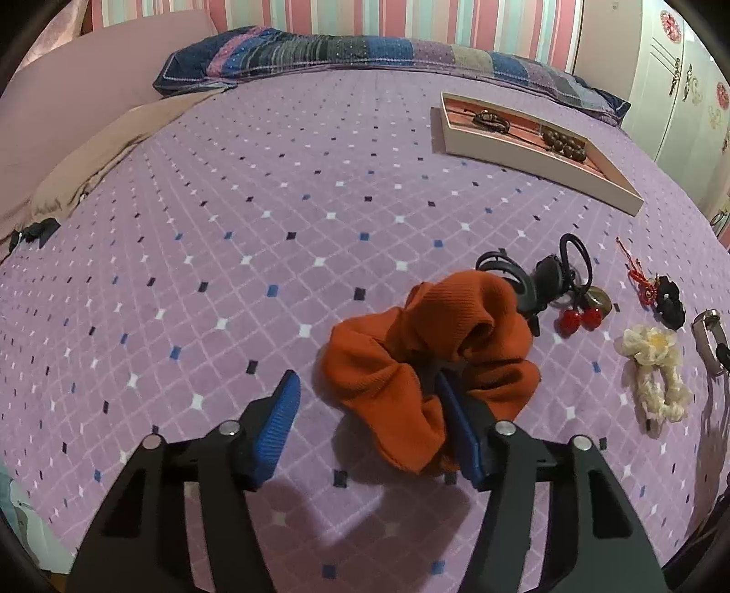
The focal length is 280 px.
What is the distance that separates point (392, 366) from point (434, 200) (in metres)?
0.181

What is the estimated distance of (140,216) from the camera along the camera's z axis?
0.762 feet

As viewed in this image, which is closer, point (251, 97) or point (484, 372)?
point (484, 372)

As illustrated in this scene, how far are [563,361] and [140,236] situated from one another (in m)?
0.369

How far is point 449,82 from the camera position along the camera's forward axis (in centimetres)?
66.4

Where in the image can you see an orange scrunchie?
(429,361)

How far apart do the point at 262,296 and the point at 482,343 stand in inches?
5.06

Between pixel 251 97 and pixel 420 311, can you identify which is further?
pixel 251 97

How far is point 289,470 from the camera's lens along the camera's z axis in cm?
11.0

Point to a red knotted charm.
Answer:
(637,278)

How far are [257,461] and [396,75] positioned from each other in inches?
39.11

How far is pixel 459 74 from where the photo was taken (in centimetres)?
77.1

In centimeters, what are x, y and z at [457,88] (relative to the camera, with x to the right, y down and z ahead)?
(26.3, -60.5, 60.9)

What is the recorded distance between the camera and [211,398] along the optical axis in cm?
12.7

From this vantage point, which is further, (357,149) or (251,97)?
(251,97)

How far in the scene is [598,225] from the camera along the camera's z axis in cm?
23.5

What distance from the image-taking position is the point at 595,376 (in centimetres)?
13.3

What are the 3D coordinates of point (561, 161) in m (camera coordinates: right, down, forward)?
(0.248, -0.175, 0.260)

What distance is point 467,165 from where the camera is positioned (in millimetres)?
288
